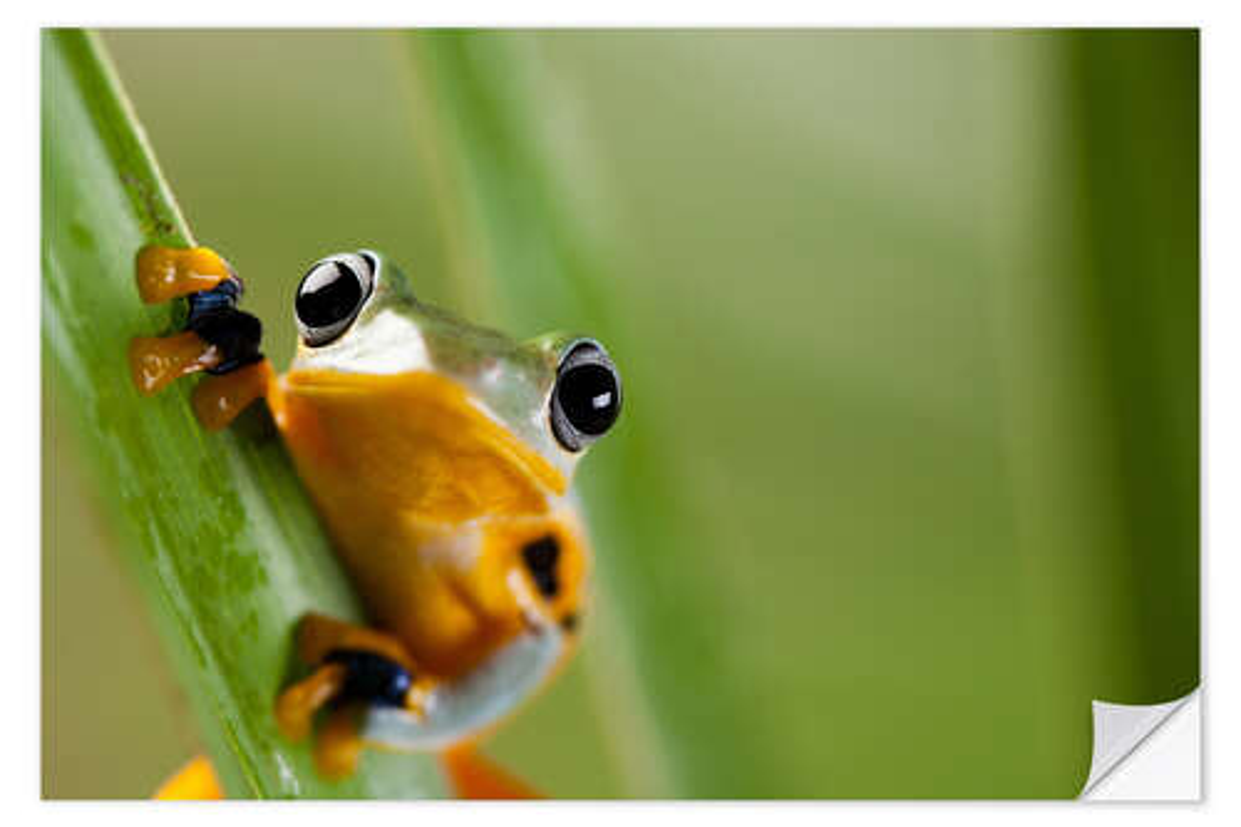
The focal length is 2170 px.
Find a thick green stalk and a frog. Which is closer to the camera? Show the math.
Thick green stalk: pixel (162, 463), depth ≈ 13.8 cm
Frog: pixel (403, 495), depth ≈ 16.0 cm
Depths: 13.8 < 16.0
Answer: thick green stalk
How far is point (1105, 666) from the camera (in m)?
0.156
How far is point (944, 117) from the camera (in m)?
0.222
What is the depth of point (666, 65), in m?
0.213
